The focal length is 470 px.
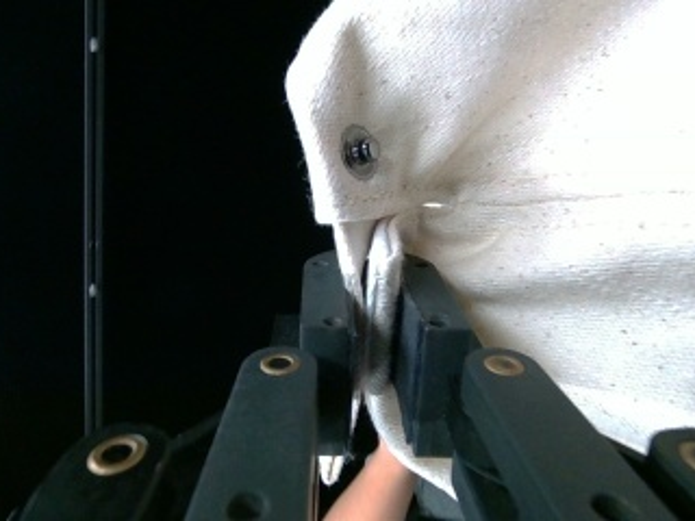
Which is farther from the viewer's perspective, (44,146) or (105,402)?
(105,402)

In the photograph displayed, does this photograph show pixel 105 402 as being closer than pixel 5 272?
No

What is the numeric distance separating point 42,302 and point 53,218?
0.188 metres

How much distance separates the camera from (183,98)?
102.3 centimetres

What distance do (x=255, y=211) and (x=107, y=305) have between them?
1.321 ft

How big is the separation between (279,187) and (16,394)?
756 mm

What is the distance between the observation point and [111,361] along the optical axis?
3.539ft

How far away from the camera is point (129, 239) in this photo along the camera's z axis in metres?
1.035

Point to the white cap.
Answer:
[570, 196]

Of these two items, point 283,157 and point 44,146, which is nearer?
point 44,146

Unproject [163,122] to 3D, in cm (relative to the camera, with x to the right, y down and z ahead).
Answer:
(-40.3, -30.3, 101.4)

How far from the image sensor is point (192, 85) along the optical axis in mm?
1025

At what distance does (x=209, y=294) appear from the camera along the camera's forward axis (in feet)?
3.777

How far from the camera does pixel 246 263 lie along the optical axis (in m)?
1.176

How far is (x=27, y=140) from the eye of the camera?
35.70 inches

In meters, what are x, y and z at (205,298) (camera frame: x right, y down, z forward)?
(-0.351, 0.094, 1.149)

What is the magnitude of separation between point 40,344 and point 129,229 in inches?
12.55

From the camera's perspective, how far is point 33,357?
100.4cm
